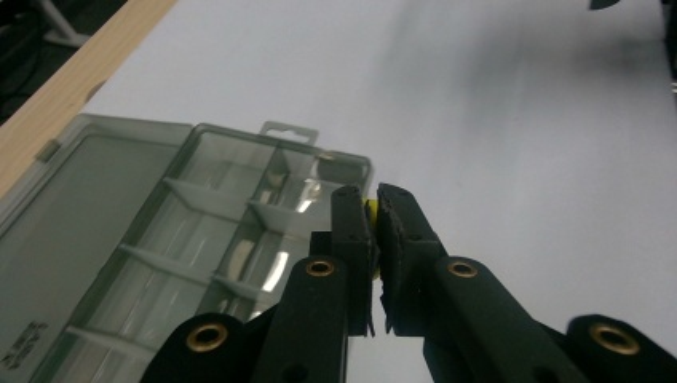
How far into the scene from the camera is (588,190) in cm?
24.9

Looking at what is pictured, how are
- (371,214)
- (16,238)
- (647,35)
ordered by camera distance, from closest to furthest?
(371,214), (16,238), (647,35)

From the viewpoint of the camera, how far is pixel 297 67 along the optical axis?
0.332 meters

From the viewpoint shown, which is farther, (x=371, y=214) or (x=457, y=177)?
(x=457, y=177)

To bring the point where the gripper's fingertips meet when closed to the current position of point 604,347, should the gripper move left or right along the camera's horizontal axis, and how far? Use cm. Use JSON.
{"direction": "right", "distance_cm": 3.2}

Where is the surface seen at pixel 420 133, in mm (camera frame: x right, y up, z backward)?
(67, 48, -284)

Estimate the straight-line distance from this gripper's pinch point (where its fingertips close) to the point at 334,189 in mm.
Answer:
148

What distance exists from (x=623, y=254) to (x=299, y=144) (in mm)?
226

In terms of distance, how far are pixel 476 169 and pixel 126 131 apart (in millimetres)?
285

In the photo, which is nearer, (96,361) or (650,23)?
(96,361)

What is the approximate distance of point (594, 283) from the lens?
0.217m

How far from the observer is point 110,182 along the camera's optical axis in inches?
10.82

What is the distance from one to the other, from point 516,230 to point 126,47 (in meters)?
0.441

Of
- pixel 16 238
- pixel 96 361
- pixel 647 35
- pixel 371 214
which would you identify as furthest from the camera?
pixel 647 35

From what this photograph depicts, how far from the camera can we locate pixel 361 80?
0.318m

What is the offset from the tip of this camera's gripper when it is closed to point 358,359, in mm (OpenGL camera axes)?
(2, -92, -91)

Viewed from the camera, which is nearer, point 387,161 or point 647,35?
point 387,161

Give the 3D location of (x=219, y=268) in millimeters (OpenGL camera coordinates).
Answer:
(-67, -43, -195)

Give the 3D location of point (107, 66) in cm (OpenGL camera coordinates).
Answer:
(-25.5, 13.9, -38.0)

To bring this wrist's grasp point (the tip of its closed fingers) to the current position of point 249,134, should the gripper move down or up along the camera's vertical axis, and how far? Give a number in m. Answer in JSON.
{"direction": "up", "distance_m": 0.047}

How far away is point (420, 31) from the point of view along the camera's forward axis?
346mm

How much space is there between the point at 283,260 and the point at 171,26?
0.307 m

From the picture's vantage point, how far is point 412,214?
0.089 metres

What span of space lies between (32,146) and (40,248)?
0.465ft

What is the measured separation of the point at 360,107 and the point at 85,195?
23.3cm

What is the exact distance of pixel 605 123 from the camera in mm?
277

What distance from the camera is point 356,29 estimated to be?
1.161 ft
